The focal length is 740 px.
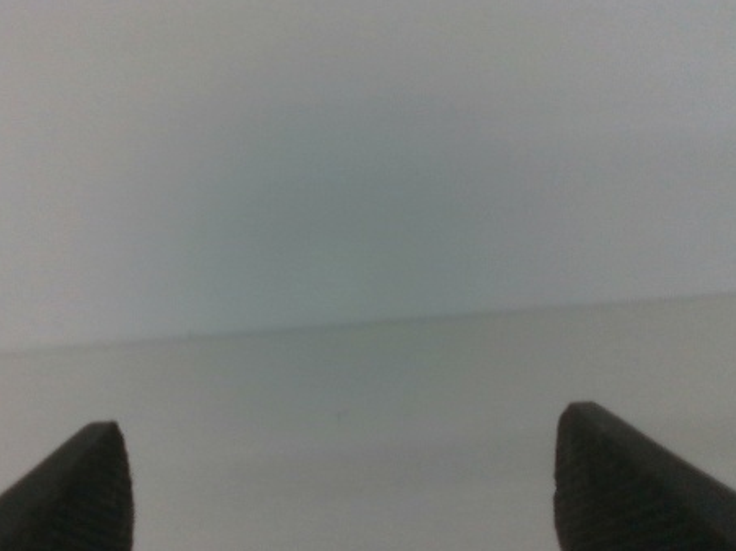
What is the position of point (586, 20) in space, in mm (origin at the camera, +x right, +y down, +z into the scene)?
(172, -202, 598)

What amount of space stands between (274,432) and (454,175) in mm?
262

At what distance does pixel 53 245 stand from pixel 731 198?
1.953ft

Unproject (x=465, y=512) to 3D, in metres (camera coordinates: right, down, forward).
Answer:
(0.064, 0.157, 0.493)

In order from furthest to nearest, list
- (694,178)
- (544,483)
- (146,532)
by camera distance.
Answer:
(694,178), (544,483), (146,532)

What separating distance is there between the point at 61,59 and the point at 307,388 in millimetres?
319

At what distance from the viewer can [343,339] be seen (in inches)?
26.38

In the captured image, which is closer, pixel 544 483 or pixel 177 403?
pixel 544 483

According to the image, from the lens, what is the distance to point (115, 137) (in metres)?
0.572

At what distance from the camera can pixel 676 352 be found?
669 mm

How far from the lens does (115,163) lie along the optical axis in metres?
0.580

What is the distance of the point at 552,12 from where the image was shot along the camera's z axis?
0.592 metres

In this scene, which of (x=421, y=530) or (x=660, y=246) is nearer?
(x=421, y=530)

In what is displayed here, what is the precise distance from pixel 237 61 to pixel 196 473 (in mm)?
311

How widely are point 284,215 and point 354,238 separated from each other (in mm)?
65

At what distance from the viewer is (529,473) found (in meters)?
0.529

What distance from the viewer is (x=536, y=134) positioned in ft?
2.072

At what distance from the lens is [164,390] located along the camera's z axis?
59.8 centimetres

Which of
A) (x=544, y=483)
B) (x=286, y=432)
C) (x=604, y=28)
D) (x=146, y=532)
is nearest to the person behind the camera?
(x=146, y=532)

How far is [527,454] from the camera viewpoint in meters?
0.546

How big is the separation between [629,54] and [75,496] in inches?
24.19

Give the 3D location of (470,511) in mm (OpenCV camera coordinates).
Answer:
(68, 156, 495)
